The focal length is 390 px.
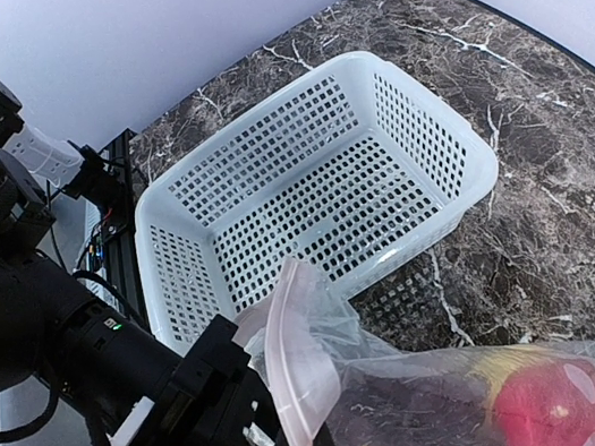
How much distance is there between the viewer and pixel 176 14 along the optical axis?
671mm

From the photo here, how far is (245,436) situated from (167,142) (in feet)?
2.117

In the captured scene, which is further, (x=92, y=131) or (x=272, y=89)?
(x=92, y=131)

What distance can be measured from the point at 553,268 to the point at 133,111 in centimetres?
82.2

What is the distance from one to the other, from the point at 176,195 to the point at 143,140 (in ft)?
1.151

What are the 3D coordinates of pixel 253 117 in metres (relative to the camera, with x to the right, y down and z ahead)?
(-0.053, -0.126, 0.450)

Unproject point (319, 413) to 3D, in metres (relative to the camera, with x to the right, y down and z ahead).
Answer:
(0.005, 0.044, 0.083)

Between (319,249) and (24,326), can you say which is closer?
(24,326)

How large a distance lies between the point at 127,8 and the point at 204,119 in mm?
281

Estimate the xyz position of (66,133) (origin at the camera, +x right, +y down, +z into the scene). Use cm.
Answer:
(-52.2, -20.8, 75.8)

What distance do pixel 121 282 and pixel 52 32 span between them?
1.668ft

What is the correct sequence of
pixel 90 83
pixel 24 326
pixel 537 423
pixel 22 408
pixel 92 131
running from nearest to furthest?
pixel 24 326
pixel 537 423
pixel 22 408
pixel 90 83
pixel 92 131

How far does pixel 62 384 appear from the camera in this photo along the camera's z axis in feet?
0.482

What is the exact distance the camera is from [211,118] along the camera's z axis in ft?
2.230

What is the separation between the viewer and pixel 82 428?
451mm

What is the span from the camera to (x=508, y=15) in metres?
0.528

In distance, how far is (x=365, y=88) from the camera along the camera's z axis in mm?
453

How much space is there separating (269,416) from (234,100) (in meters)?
0.601

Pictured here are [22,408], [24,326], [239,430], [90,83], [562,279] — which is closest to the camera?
[24,326]

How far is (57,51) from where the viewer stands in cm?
62.3

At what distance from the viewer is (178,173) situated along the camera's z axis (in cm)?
46.2

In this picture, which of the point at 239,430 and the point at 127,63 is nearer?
the point at 239,430

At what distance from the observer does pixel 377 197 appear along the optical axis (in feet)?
1.437
